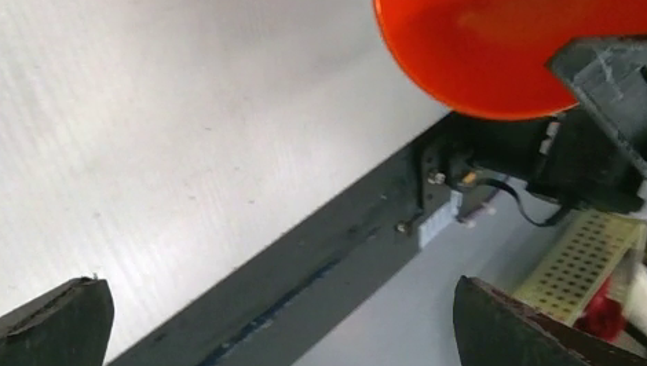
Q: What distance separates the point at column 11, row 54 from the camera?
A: Roughly 0.252 metres from the viewpoint.
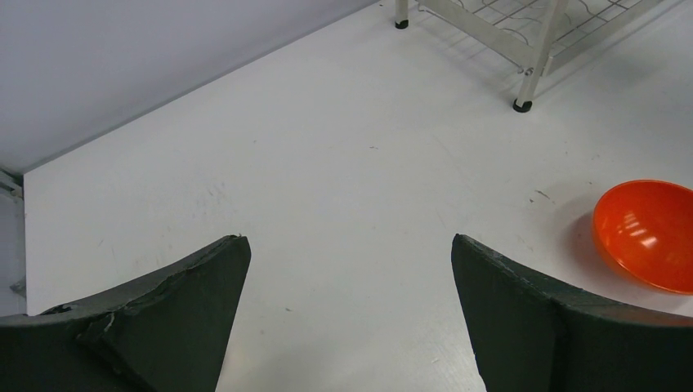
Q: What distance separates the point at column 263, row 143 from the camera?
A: Roughly 0.514 metres from the viewpoint.
